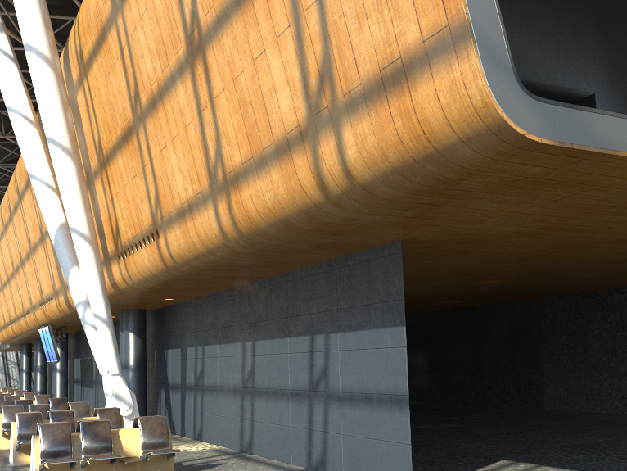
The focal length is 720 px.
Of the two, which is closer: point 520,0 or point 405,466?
point 405,466

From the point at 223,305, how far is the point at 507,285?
590 cm

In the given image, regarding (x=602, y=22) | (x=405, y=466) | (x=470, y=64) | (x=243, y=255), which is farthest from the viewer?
(x=602, y=22)

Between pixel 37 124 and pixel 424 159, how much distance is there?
13.2 m

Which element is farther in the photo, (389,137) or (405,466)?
(405,466)

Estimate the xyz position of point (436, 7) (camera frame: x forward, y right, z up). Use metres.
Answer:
(5.09, 0.85, 1.56)

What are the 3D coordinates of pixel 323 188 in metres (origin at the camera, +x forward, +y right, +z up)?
(6.95, 0.10, 0.44)

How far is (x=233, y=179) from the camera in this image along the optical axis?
28.0 ft

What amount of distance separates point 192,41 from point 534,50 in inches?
293

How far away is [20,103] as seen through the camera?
654 inches

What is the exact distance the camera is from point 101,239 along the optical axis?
48.3 ft

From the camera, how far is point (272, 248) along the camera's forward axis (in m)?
9.21

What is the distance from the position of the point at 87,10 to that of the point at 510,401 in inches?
636

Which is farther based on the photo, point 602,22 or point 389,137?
point 602,22

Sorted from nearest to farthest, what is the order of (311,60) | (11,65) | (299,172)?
(311,60)
(299,172)
(11,65)

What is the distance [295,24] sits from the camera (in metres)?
6.71

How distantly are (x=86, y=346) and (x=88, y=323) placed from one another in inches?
462

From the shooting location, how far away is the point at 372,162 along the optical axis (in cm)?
616

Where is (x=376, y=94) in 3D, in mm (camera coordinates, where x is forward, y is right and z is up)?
(5856, 507, 1121)

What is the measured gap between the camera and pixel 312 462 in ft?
34.4

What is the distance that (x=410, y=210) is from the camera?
23.3 ft

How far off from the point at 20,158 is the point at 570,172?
18.8 metres

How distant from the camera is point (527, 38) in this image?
13.6m
